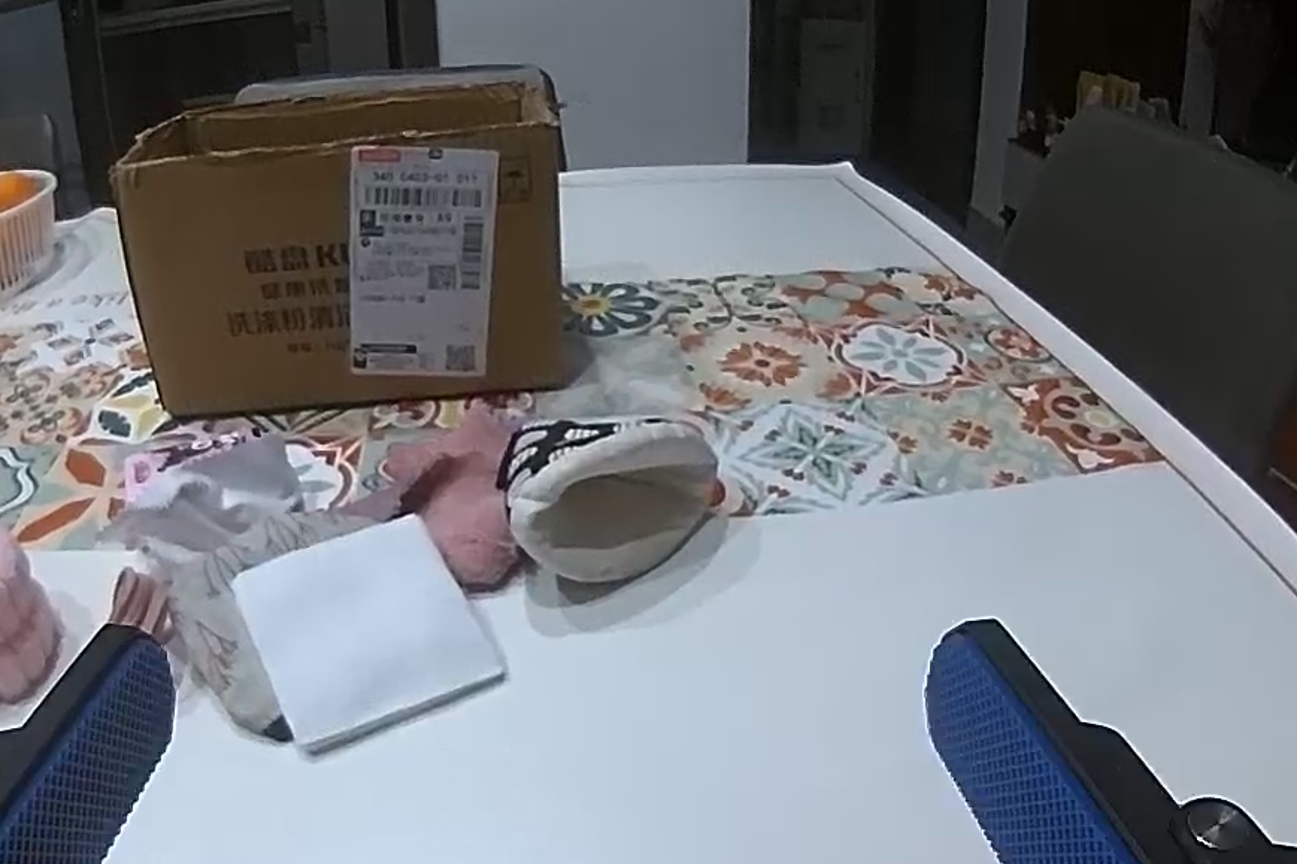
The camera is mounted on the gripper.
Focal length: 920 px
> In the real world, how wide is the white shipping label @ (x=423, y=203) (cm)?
It measures about 7.2 centimeters.
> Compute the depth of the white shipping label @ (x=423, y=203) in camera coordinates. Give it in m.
The white shipping label @ (x=423, y=203) sits about 0.451 meters away.
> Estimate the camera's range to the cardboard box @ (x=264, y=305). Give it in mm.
Estimated at 465 millimeters.
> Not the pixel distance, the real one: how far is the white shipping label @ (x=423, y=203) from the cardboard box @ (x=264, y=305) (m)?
I'd say 0.100 meters.
